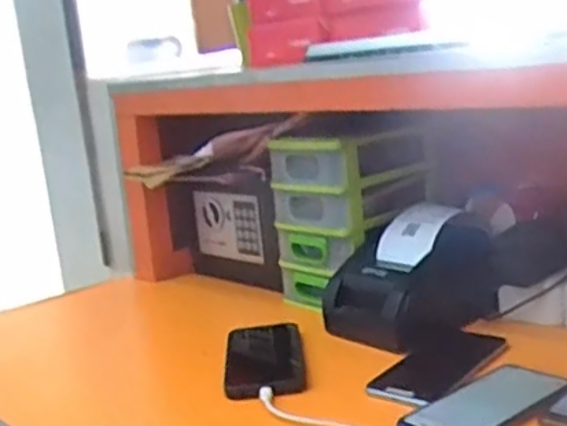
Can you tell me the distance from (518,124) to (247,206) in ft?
1.304

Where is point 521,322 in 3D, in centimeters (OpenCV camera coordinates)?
(27.8, 12.8, 89.2)

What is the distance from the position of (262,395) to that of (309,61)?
1.287 ft

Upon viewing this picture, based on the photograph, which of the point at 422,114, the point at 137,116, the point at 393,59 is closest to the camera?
the point at 393,59

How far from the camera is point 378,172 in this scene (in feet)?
3.304

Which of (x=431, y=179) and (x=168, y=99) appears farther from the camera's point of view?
(x=168, y=99)

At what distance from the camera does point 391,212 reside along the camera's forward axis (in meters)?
1.008

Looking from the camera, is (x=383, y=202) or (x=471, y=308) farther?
(x=383, y=202)

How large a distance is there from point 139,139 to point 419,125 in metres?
0.448

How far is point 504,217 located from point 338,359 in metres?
0.315

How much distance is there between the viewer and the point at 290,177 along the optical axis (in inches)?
39.98

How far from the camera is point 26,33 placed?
2.174 m

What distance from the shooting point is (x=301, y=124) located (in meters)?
0.977

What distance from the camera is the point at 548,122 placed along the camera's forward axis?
39.59 inches

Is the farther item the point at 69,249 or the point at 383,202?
the point at 69,249

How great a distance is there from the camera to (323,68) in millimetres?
924

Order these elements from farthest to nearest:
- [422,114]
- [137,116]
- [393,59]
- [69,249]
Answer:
[69,249] → [137,116] → [422,114] → [393,59]

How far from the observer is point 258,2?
1.210 metres

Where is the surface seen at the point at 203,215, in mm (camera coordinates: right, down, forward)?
(-126, 3, 1212)

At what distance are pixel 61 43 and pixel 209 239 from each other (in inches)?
47.14

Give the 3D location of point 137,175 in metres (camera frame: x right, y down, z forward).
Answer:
(-0.220, -0.057, 1.162)

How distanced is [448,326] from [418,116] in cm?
28.3

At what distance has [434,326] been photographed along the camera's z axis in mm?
875
